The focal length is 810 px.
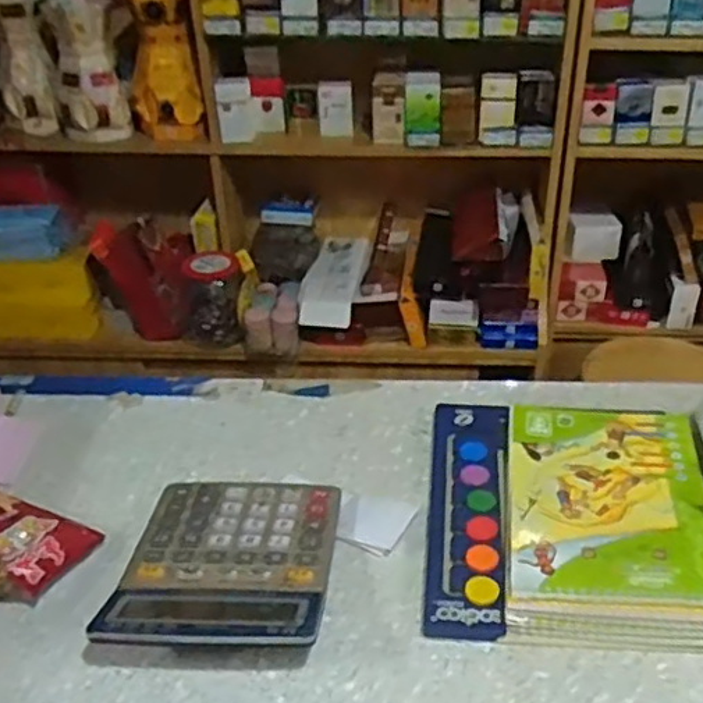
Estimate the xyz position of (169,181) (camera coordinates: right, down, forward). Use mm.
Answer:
(-386, -360, 1792)

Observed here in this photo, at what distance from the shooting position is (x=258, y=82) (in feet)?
4.993

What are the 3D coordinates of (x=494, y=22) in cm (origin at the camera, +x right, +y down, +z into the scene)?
(23.4, -53.0, 133.7)

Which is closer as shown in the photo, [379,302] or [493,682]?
[493,682]

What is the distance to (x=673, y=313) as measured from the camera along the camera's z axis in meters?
1.582

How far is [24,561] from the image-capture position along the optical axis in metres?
0.642

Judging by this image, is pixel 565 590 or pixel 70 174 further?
pixel 70 174

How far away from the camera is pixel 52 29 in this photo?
1428 millimetres

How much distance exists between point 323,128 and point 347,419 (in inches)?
32.60

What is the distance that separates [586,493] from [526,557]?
0.329ft

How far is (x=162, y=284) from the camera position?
1564 millimetres

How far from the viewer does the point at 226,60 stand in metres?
1.457

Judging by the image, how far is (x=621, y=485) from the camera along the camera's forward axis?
68.5 cm

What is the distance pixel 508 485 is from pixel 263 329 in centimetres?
91.3

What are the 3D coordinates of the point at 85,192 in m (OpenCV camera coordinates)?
(-0.521, -0.310, 1.665)

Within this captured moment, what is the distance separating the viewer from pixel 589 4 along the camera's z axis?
1.316 meters

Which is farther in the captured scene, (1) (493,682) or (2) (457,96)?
(2) (457,96)

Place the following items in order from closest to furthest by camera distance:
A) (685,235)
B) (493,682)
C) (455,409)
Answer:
1. (493,682)
2. (455,409)
3. (685,235)

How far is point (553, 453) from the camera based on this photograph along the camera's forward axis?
2.381 ft

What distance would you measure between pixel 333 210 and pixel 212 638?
1.378 metres

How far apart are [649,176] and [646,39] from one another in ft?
1.108

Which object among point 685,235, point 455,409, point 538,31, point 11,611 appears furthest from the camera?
point 685,235

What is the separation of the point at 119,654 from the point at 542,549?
0.329 meters
